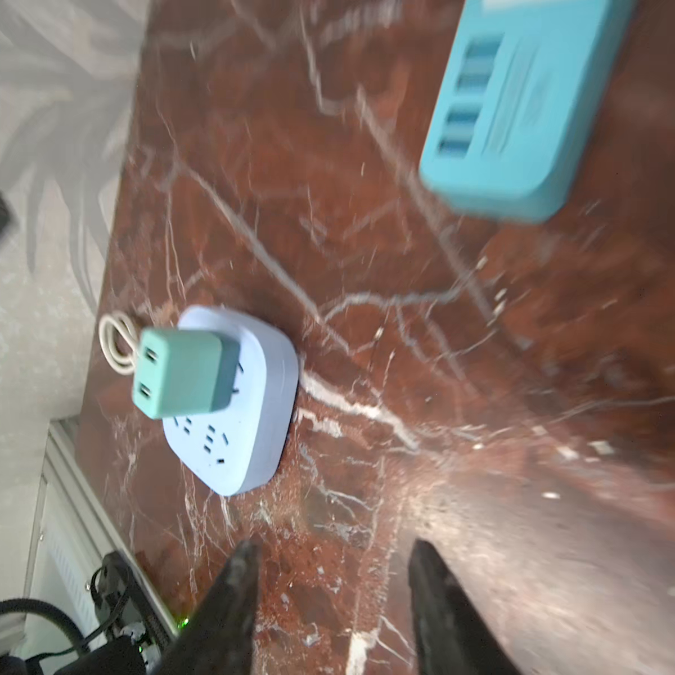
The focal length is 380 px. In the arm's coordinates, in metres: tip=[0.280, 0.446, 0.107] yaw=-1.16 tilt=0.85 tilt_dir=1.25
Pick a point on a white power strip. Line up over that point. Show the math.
White power strip: at (228, 444)
Spot straight below the gripper: (466, 470)
Offset right in the picture: about -0.127 m
Offset up in the picture: about 0.001 m
Picture right, in the arm's axes = (cos(yaw), sin(yaw)) = (cos(-1.16), sin(-1.16)) = (0.399, -0.917)
Picture up, in the arm's axes = (-sin(yaw), cos(yaw)) = (0.917, 0.399)
Move = offset right * picture right + offset up * picture up = -0.127 * (0.399, -0.917) + 0.001 * (0.917, 0.399) = (-0.050, 0.117) m
Goal = tip + move = (0.280, 0.446) + (-0.050, 0.117) = (0.230, 0.563) m
Length of the move = sqrt((-0.050)^2 + 0.117^2) = 0.127 m
Lined up already (within 0.02 m)? 0.127 >= 0.02, so no
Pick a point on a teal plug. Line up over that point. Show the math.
Teal plug: at (187, 361)
Spot straight below the gripper: (466, 470)
Offset right in the picture: about -0.118 m
Offset up in the picture: about 0.046 m
Picture right, in the arm's axes = (cos(yaw), sin(yaw)) = (cos(-1.16), sin(-1.16)) = (0.399, -0.917)
Picture up, in the arm's axes = (-sin(yaw), cos(yaw)) = (0.917, 0.399)
Move = offset right * picture right + offset up * picture up = -0.118 * (0.399, -0.917) + 0.046 * (0.917, 0.399) = (-0.005, 0.127) m
Goal = tip + move = (0.280, 0.446) + (-0.005, 0.127) = (0.275, 0.573) m
Length of the move = sqrt((-0.005)^2 + 0.127^2) = 0.127 m
Lined up already (within 0.02 m)? 0.127 >= 0.02, so no
